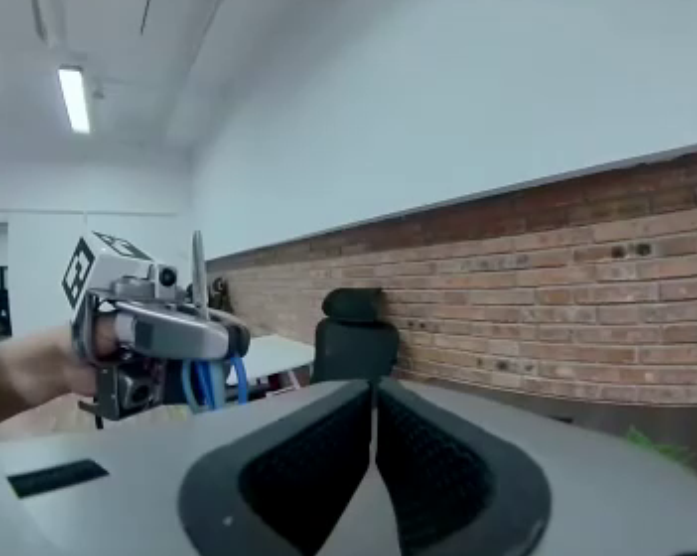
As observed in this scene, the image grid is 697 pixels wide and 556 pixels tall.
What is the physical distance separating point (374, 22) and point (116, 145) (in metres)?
3.880

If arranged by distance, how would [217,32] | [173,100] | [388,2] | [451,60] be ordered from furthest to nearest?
[173,100], [217,32], [388,2], [451,60]

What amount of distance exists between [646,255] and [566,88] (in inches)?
18.79

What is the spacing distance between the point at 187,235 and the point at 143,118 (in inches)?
62.32

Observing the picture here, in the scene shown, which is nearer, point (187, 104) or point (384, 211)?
point (384, 211)

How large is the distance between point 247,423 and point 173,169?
452.9 cm

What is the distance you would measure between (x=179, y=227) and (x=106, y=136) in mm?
1565

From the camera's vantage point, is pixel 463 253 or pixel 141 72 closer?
pixel 463 253

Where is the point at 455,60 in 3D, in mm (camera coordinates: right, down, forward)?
(335, -688, 764)

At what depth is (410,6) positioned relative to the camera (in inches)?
33.71

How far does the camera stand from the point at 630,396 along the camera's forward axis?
1.982 ft

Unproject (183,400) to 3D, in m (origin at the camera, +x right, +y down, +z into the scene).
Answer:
(-0.149, 0.113, 0.253)

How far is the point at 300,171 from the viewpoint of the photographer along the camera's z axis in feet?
5.029

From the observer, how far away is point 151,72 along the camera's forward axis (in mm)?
2135

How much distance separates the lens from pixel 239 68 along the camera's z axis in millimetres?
2218

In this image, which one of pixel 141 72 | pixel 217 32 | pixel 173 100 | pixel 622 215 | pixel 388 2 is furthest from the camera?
pixel 173 100

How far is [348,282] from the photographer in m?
1.512

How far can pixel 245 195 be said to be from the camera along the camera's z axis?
2204 millimetres

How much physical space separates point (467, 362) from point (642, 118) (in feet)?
2.992

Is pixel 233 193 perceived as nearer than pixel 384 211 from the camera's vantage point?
No

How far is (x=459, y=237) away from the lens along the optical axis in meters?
0.996

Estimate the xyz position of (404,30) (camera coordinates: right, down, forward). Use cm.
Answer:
(19.7, -93.7, 89.7)

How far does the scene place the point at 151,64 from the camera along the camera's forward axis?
2.025 meters
